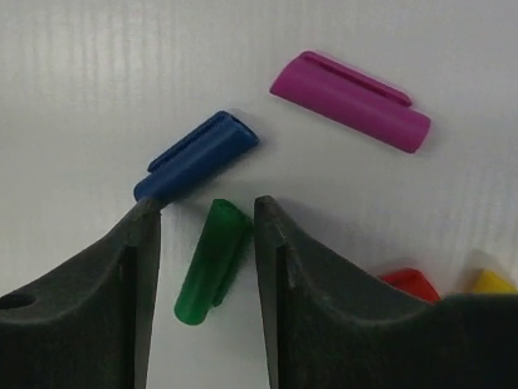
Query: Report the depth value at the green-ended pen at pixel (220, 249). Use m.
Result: Depth: 0.15 meters.
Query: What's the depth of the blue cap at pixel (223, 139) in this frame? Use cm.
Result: 14 centimeters, roughly.
